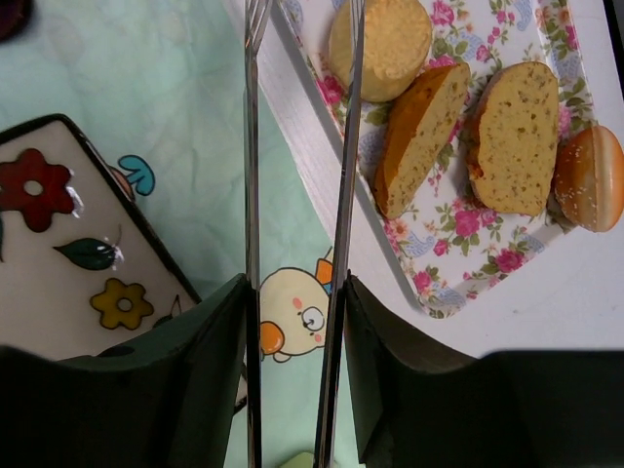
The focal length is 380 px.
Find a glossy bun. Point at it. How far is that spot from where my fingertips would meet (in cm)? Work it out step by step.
Where the fingertips would meet: pixel (296, 282), depth ≈ 14.9 cm
Glossy bun: pixel (589, 175), depth ≈ 29.1 cm
Forward = object depth - fingertip depth = 29.1 - 14.9 = 14.2 cm
Right of the fingertips ≈ 22.0 cm
Down from the fingertips ≈ -6.6 cm
Straight-line distance = √(forward² + right² + down²) = √(14.2² + 22.0² + (-6.6)²) = 27.0 cm
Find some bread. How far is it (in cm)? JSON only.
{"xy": [385, 44], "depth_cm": 22.4}
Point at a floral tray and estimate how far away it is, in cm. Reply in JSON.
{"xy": [468, 229], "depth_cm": 31.1}
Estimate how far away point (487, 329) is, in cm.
33.9
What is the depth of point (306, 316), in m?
0.28
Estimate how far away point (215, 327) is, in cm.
9.6
